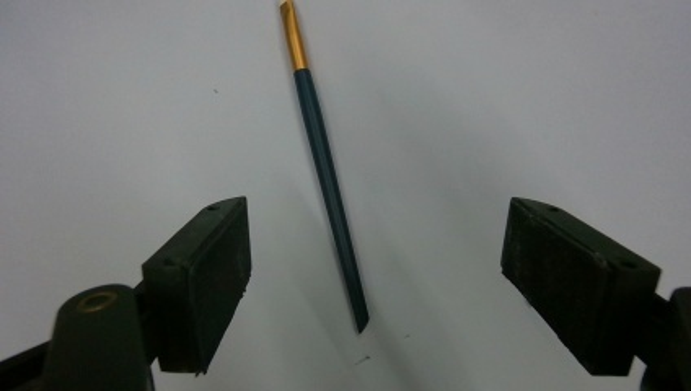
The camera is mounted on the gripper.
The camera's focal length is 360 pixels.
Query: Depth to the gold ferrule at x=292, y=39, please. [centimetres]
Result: 15.3 cm
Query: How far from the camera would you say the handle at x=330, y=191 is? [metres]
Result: 0.143 m
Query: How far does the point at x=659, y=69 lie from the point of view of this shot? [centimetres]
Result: 16.4 cm
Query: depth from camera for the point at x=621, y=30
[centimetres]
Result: 16.8 cm
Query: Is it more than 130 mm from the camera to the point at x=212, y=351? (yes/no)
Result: no
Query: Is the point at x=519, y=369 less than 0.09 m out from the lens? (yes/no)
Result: no
